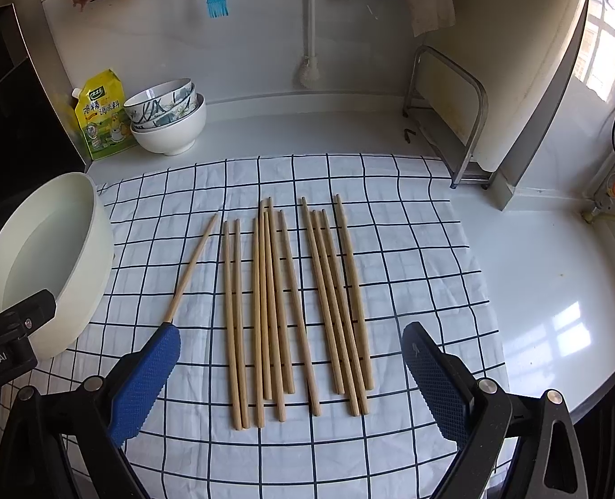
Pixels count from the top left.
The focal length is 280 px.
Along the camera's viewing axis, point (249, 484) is 0.175 m out.
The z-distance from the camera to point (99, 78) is 0.339 m.
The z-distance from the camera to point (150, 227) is 0.334 m.
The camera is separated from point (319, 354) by 0.251 m.
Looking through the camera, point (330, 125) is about 0.466 m away.
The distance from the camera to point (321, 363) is 0.247 m.
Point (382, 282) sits 0.294 m from the camera.
